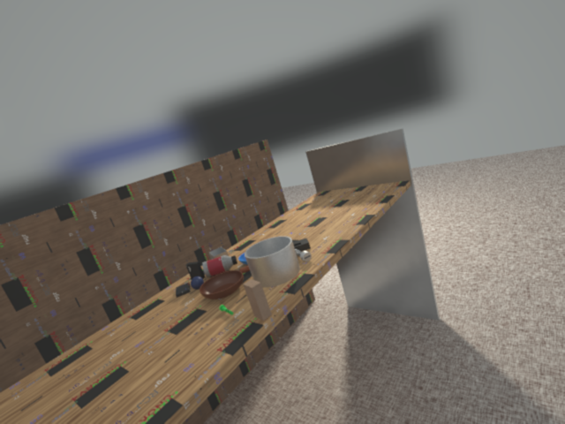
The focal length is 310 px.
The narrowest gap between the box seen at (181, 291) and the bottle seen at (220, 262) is 5.8 cm.
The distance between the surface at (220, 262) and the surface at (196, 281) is 10.2 cm.
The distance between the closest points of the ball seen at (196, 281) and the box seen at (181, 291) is 1.0 cm.
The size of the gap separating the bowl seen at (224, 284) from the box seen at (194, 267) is 10.5 cm.
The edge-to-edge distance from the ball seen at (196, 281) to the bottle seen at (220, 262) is 3.3 cm.
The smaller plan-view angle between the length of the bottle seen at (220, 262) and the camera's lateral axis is 9°.
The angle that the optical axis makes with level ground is 14°.
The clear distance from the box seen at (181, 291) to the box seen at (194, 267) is 2.6 cm.
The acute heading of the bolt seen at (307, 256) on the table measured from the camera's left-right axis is 63°.
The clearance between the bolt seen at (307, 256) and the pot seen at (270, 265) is 1.5 cm.
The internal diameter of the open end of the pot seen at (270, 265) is 13.3 cm.
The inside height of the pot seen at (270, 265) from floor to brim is 8.7 cm.
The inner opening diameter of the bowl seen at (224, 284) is 12.3 cm.
